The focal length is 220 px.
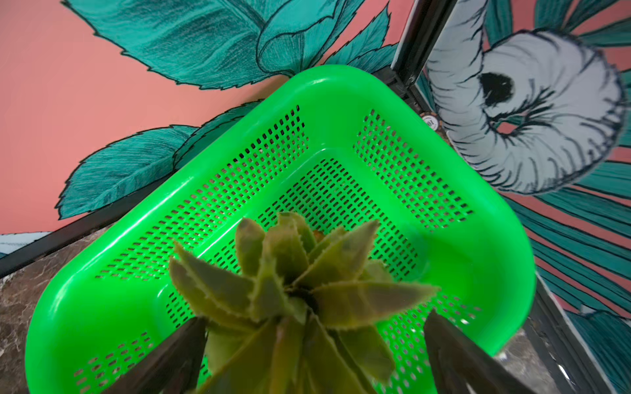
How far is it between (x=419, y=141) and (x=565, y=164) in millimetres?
157

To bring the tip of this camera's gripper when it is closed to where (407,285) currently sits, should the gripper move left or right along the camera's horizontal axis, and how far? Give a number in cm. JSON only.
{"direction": "right", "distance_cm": 3.7}

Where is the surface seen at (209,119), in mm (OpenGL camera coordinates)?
(-132, 100, -285)

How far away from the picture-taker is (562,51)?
18.6 cm

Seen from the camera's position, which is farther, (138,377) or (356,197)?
(356,197)

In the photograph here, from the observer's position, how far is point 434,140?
0.189 m

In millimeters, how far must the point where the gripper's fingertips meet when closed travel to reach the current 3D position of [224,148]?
168

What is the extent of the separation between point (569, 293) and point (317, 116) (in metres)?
0.361

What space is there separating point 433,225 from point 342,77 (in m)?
0.171

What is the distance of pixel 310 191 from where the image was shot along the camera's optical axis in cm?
28.8

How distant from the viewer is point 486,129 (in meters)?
0.276

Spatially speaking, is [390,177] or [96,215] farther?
[96,215]

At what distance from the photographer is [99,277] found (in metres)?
0.206

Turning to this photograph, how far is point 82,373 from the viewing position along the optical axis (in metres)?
0.192

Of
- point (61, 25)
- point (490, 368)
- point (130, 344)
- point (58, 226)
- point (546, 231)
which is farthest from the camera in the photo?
point (58, 226)

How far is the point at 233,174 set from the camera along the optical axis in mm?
232

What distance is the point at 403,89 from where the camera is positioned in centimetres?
32.7

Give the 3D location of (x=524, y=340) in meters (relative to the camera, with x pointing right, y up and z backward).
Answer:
(0.233, -0.141, -0.242)

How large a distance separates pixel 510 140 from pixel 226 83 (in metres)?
0.334

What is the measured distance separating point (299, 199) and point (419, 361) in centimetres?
19.3

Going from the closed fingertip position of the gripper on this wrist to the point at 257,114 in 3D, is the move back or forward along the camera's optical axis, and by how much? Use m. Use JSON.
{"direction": "forward", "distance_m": 0.113}

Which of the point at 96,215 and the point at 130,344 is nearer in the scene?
the point at 130,344

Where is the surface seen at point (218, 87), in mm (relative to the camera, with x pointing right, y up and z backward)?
(-107, 123, -252)

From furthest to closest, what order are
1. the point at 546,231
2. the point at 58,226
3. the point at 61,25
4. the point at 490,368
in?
the point at 58,226
the point at 546,231
the point at 61,25
the point at 490,368

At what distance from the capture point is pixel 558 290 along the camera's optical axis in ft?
0.913

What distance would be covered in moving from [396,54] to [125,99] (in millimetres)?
341

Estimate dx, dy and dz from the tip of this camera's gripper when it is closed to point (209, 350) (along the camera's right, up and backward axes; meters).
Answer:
(-0.046, -0.010, -0.002)
